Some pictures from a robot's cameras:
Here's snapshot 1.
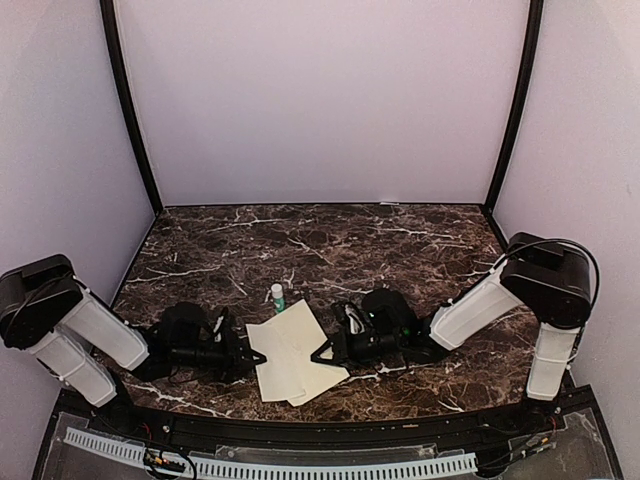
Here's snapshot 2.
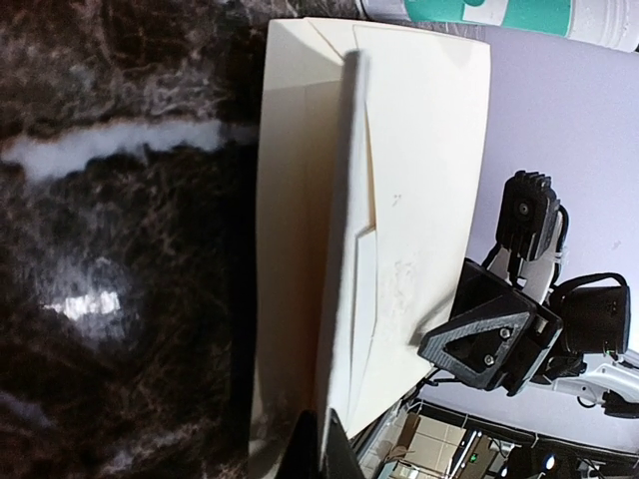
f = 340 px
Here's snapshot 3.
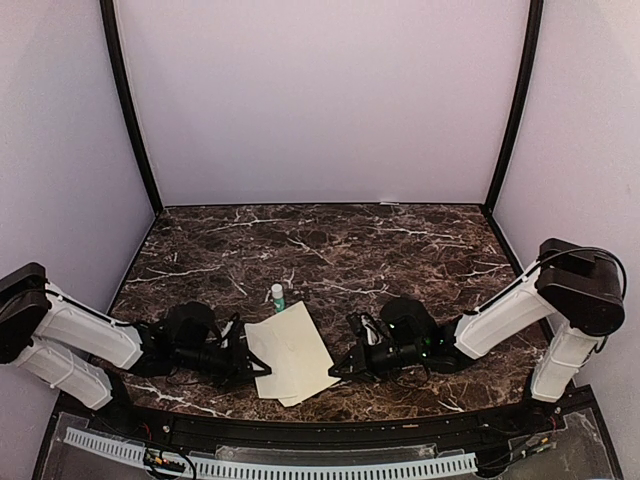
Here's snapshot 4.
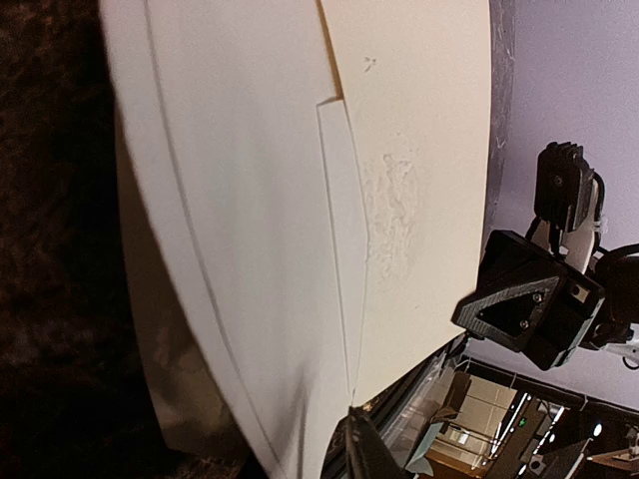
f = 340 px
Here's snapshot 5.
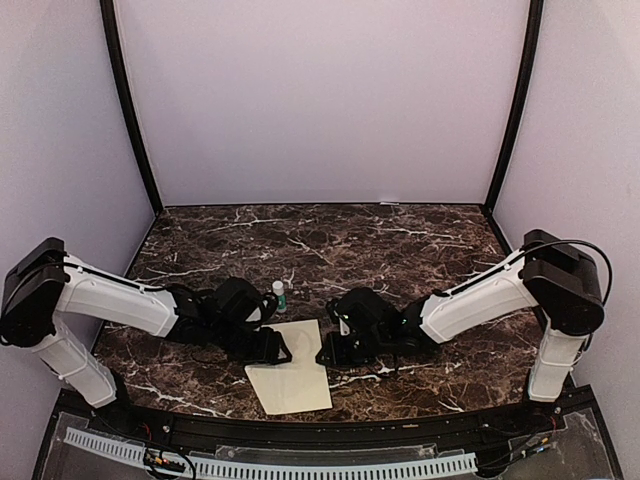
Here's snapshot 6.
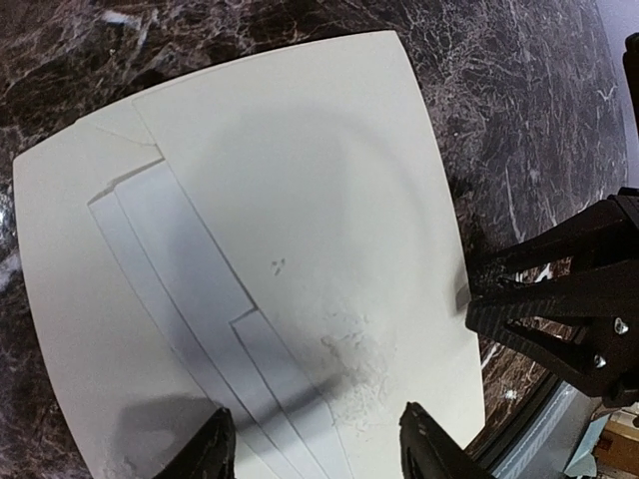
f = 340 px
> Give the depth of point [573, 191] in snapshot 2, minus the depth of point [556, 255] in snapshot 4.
39.9 centimeters
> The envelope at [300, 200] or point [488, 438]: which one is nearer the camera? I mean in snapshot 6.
the envelope at [300, 200]
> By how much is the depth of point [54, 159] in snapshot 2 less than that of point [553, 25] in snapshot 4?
47.2 centimeters
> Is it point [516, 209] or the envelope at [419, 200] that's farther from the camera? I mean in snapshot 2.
point [516, 209]
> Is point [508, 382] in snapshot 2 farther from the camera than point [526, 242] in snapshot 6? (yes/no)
yes
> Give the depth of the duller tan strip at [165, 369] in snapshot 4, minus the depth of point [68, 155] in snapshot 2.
3.1 centimeters
